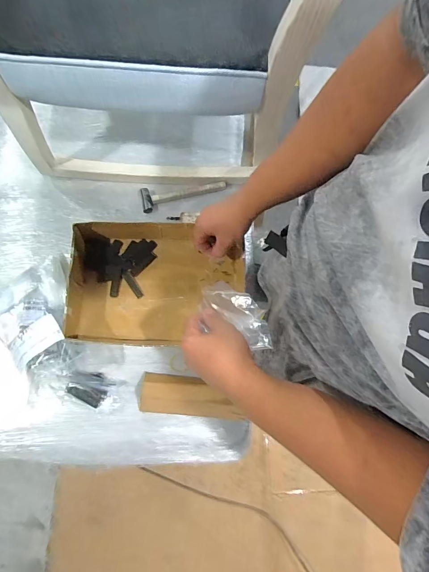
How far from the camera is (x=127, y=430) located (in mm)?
566

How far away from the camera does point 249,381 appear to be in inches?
13.86

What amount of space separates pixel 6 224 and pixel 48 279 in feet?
0.63

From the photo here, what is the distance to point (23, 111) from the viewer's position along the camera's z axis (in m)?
0.54

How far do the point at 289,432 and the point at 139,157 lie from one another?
620mm

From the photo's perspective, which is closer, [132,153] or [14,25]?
[14,25]

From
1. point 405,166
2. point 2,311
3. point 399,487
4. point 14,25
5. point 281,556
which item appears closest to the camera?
point 405,166

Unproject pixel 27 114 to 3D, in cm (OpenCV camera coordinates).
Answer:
(-31.9, -29.2, 54.4)

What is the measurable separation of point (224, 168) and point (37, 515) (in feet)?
4.47

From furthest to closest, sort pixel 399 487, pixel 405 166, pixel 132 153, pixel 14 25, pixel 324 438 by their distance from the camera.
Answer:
pixel 132 153 > pixel 14 25 > pixel 324 438 > pixel 399 487 > pixel 405 166

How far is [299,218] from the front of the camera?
15.43 inches

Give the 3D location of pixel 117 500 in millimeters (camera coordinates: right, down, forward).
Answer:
(-371, 824, 1227)

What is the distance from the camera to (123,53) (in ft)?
1.48

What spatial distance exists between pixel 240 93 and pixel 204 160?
0.23 m

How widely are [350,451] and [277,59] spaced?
1.636ft

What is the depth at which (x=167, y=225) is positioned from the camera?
0.60 m

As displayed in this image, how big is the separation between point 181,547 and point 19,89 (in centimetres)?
151.3

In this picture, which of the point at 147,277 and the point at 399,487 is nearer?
the point at 399,487

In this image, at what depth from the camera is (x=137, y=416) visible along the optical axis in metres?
0.57

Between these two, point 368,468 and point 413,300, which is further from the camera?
point 368,468

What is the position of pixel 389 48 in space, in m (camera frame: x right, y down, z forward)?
(0.159, -0.217, 0.292)

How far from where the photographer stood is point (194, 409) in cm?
56.7

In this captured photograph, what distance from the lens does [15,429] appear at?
0.57 m
